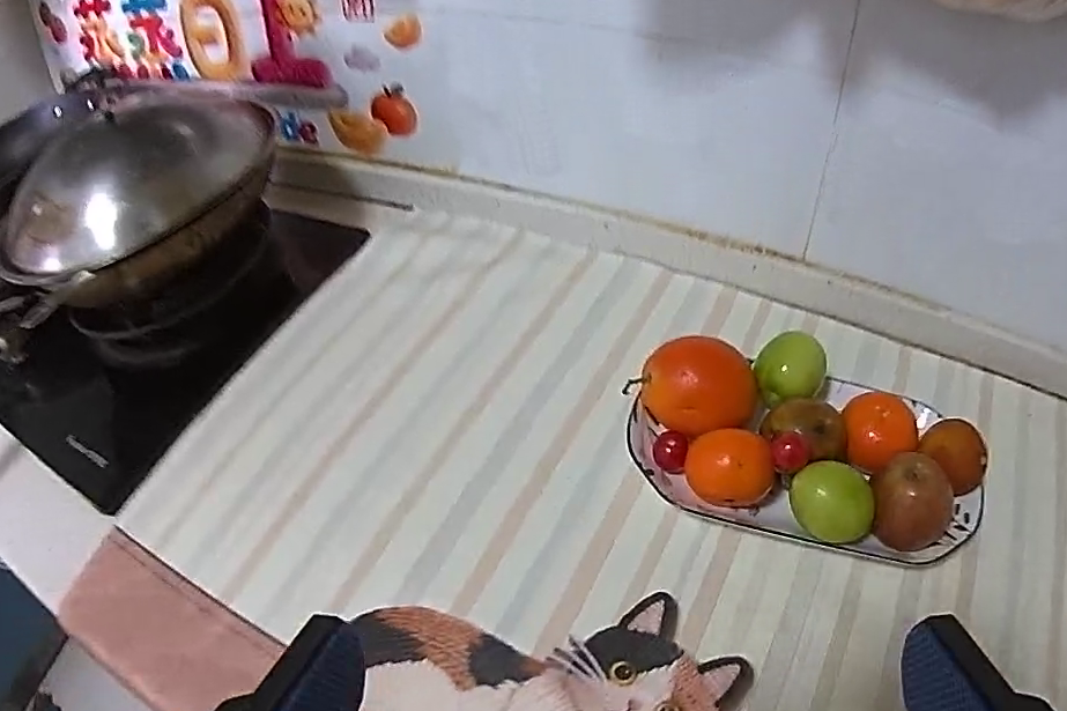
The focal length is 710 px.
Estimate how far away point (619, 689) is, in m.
0.418
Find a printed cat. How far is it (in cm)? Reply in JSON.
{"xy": [453, 702], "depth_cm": 40.7}
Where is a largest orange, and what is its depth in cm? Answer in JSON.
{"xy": [697, 383], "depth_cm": 48.9}
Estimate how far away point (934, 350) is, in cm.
62.6
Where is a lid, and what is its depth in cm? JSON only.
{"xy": [113, 185], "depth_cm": 46.5}
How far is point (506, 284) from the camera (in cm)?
66.1
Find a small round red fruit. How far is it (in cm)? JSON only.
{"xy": [672, 451], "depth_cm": 49.4}
